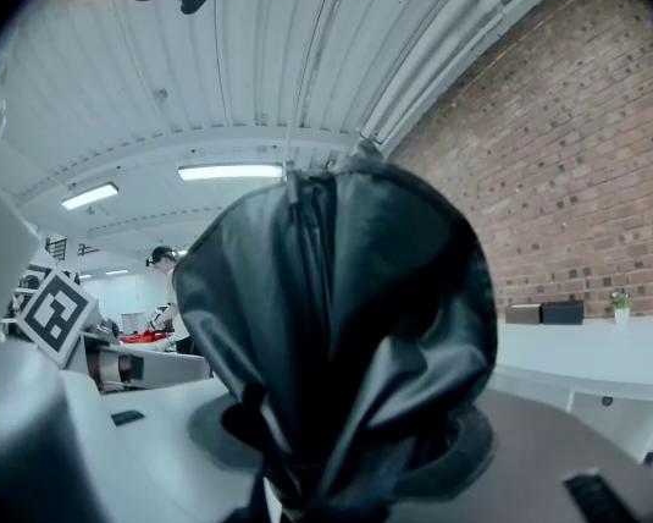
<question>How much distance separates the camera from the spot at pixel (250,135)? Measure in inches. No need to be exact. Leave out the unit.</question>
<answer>70</answer>
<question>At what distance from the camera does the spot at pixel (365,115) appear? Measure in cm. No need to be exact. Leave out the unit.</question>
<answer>182</answer>
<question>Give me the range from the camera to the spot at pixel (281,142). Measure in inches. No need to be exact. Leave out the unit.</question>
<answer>74</answer>
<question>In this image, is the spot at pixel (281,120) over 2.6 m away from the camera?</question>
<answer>No</answer>
